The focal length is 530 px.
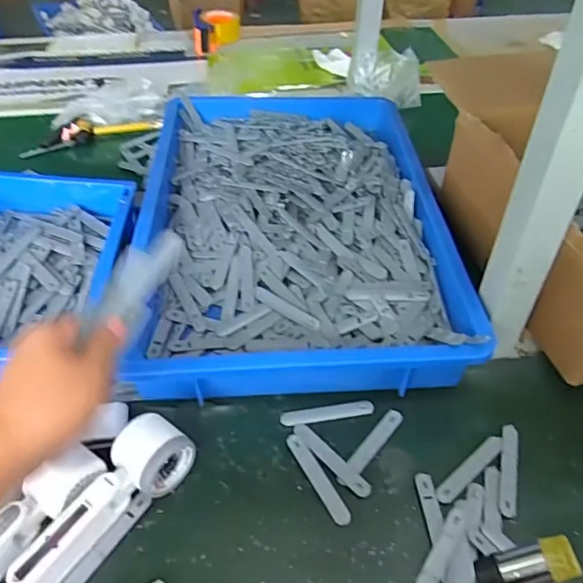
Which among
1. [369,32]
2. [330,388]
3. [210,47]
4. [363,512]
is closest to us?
[363,512]

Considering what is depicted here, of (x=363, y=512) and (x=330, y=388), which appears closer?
(x=363, y=512)

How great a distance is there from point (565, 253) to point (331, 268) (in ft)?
0.829

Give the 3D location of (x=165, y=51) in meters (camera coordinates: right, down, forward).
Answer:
(-0.299, -0.569, 1.245)

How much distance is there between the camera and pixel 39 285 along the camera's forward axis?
0.601 m

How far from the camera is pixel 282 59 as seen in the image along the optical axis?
1216 mm

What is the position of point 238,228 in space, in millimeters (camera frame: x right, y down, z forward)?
(-69, -83, 689)

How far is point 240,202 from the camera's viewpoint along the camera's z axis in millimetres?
712

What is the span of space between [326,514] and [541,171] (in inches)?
13.64

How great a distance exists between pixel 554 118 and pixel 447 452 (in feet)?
1.028

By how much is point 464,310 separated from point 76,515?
41.0 centimetres

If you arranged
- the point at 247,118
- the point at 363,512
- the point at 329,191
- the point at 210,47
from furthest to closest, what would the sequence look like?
the point at 210,47, the point at 247,118, the point at 329,191, the point at 363,512

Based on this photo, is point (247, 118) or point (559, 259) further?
point (247, 118)

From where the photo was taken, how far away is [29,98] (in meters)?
1.058

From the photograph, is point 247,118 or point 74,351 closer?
point 74,351

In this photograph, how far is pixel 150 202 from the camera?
673 millimetres

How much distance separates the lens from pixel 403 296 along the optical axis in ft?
1.945

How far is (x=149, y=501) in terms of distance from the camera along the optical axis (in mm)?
480

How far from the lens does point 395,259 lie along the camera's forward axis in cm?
63.8

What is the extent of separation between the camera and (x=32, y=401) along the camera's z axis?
340 mm

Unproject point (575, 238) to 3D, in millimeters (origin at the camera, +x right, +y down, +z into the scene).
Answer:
(272, -50, 504)

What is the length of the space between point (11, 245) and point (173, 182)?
23.4cm

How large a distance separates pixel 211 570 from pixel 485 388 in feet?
1.092
